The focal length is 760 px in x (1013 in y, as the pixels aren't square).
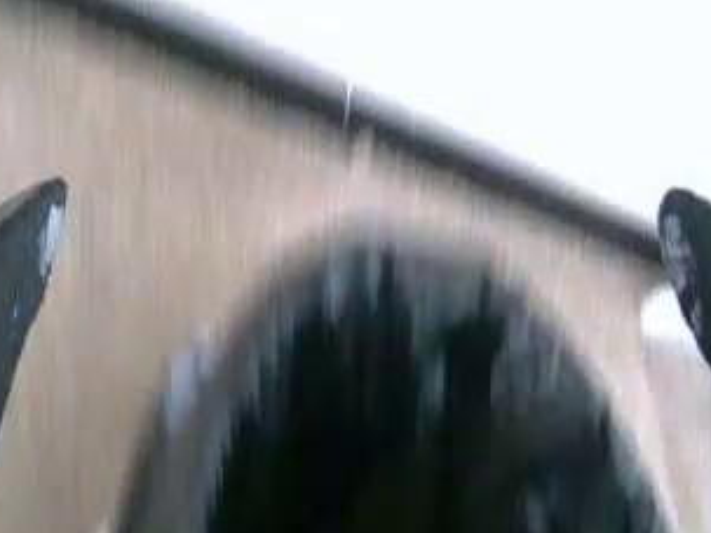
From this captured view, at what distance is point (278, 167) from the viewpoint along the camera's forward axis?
2.122ft

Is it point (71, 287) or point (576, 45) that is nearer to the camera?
point (71, 287)

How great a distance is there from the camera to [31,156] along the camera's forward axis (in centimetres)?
51.4

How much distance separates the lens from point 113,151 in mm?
555

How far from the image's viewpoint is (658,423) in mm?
873

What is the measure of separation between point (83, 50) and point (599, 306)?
0.59m

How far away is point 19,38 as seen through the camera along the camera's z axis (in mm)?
533

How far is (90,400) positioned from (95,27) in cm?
22.1

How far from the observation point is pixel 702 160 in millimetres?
797

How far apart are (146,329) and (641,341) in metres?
0.60

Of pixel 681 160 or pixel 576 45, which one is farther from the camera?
pixel 681 160

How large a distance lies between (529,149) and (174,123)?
1.188 feet

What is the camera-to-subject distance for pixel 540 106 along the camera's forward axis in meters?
0.72

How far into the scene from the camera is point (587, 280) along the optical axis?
34.19 inches

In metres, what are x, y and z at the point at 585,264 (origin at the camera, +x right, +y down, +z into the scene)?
(0.257, -0.003, 0.874)

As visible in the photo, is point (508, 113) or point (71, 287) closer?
point (71, 287)

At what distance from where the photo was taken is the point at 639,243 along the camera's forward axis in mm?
898

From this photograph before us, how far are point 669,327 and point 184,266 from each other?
611 millimetres

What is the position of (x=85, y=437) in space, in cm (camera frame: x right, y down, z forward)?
(-17.4, 8.3, 48.3)

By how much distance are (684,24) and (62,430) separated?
54.2cm

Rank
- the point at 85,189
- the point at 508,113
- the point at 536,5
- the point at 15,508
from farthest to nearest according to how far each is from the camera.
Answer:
the point at 508,113, the point at 536,5, the point at 85,189, the point at 15,508

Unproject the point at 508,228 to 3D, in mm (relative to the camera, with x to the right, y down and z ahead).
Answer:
(157, -30, 802)

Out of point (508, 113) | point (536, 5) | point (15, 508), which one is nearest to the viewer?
point (15, 508)
